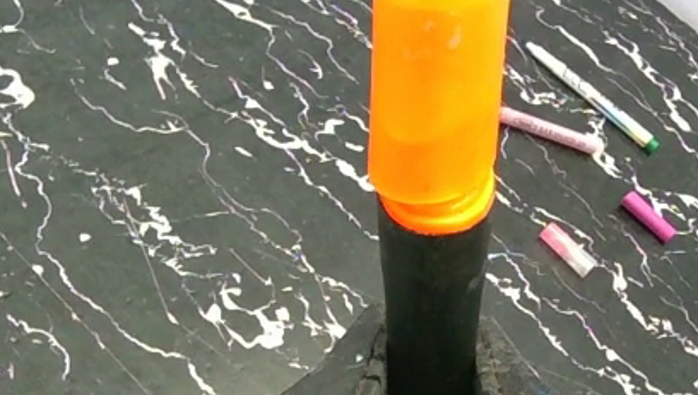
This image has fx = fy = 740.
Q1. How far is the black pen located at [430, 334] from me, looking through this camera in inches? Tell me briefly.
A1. 4.3 in.

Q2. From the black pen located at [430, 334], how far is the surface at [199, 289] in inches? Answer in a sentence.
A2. That's roughly 11.2 in.

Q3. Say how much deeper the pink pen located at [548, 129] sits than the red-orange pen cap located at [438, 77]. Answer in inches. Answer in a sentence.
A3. The pink pen located at [548, 129] is 16.8 in farther back.

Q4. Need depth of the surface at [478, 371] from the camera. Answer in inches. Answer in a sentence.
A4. That's 4.3 in.

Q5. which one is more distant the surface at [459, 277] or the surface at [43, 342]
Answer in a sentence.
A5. The surface at [43, 342] is the more distant one.

